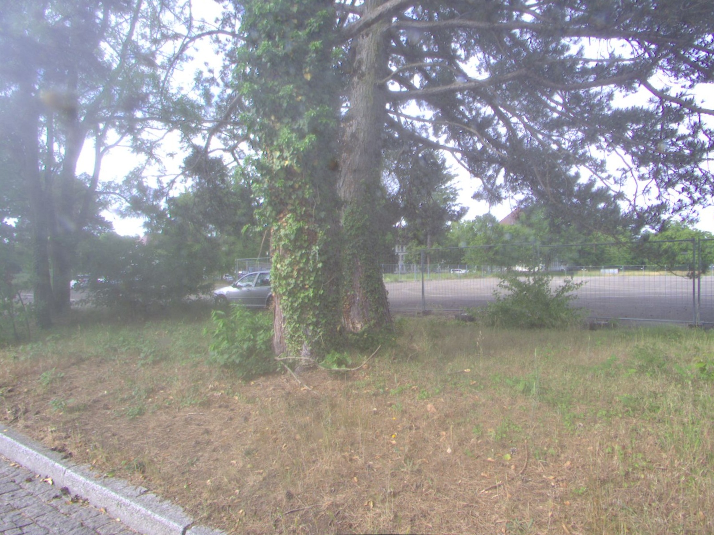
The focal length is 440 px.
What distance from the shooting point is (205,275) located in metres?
14.1

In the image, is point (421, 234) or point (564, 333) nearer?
point (564, 333)

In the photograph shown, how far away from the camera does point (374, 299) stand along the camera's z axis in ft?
22.9

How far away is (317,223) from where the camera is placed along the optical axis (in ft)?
16.0

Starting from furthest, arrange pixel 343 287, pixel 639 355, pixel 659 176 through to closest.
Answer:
pixel 659 176, pixel 639 355, pixel 343 287

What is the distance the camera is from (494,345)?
20.7 ft

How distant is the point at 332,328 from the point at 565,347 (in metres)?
2.99

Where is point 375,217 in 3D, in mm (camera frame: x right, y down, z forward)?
(329, -816, 7508)

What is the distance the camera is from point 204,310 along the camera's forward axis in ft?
42.1

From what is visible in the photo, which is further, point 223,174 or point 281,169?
point 223,174

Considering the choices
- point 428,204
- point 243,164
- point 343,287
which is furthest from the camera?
point 428,204

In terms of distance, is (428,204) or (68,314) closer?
(68,314)

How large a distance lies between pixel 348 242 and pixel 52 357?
4.54 meters

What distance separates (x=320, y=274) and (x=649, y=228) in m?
7.56

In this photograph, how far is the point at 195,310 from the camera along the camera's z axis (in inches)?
505

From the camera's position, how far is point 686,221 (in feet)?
23.5

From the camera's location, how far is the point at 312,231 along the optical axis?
4799 millimetres

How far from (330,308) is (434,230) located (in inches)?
407

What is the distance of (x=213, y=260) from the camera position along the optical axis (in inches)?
495

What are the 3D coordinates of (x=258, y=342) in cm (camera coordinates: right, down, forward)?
(-109, 80, 491)

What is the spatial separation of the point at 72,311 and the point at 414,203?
388 inches

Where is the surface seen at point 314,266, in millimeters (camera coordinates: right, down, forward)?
(-451, -4, 4755)

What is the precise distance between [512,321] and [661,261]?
315 centimetres
